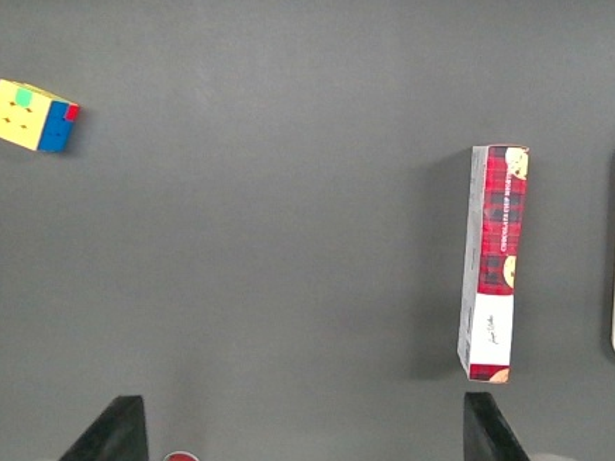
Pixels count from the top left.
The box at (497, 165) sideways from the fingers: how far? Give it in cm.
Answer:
16.4 centimeters right
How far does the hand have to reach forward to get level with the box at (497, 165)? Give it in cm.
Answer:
36.8 centimeters
